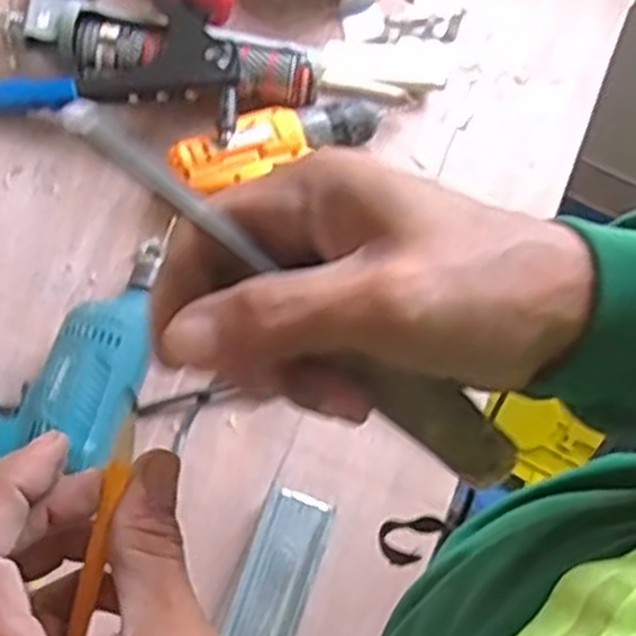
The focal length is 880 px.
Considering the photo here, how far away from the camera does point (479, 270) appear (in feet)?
0.886

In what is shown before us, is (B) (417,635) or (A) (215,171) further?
(A) (215,171)

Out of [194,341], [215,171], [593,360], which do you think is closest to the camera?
[194,341]

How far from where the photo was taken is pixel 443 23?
2.826 ft

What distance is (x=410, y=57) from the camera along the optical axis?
0.844 metres

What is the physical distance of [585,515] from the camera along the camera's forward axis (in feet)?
1.229

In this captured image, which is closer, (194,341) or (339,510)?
(194,341)

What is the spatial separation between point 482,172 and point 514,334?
56.3 centimetres

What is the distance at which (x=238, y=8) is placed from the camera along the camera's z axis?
2.731 feet

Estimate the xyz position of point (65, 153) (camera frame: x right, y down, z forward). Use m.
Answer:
(-0.223, -0.146, 0.777)

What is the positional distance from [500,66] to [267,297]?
66.6 centimetres

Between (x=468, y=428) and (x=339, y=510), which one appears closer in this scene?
(x=468, y=428)

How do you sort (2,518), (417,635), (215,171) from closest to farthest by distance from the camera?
(2,518)
(417,635)
(215,171)

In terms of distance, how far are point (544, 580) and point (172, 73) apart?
548mm

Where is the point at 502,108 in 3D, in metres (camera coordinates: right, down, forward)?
(0.167, -0.190, 0.842)

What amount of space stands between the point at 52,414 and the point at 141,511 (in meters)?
0.370

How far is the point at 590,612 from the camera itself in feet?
1.020

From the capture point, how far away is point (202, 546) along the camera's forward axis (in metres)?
0.659

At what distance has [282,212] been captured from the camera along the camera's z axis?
0.285m

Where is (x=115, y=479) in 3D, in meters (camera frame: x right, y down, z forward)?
(-0.065, 0.052, 0.278)

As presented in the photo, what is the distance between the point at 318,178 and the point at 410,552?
0.262 metres

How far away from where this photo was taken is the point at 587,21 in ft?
2.898

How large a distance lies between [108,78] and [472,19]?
350 millimetres
